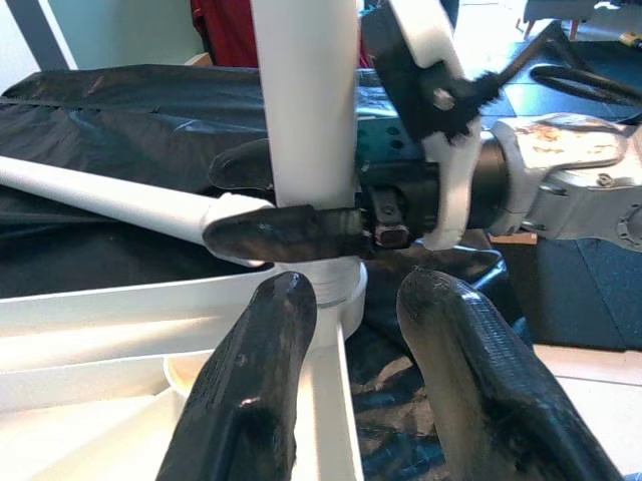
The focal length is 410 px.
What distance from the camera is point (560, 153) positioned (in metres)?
0.183

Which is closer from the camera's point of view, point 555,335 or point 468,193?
point 468,193

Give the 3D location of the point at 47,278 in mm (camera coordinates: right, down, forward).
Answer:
(-199, 28, 292)

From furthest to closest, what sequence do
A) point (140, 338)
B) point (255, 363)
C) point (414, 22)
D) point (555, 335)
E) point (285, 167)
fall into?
1. point (555, 335)
2. point (140, 338)
3. point (285, 167)
4. point (414, 22)
5. point (255, 363)

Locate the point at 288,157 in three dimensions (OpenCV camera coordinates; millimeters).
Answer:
(-15, -35, 172)

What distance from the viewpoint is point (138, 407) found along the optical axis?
0.668ft

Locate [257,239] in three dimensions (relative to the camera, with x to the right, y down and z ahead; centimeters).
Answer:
(-2.9, 0.0, 17.9)

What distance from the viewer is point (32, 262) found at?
30.4 cm

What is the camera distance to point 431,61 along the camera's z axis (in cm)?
13.9

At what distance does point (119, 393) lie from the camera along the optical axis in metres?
0.212

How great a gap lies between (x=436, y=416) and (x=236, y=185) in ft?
0.609

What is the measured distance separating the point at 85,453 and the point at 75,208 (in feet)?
0.733

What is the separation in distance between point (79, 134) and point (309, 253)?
0.403 meters

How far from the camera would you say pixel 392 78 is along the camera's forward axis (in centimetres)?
14.8

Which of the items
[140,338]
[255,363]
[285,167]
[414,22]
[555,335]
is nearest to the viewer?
[255,363]

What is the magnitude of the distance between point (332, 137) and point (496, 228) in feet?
0.333

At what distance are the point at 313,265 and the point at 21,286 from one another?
226 mm

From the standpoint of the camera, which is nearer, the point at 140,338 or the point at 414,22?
the point at 414,22

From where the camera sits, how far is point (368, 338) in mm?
245

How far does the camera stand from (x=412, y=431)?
0.199 m

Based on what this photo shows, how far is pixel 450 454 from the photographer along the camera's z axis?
7.4 cm

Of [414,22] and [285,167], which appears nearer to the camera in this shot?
[414,22]
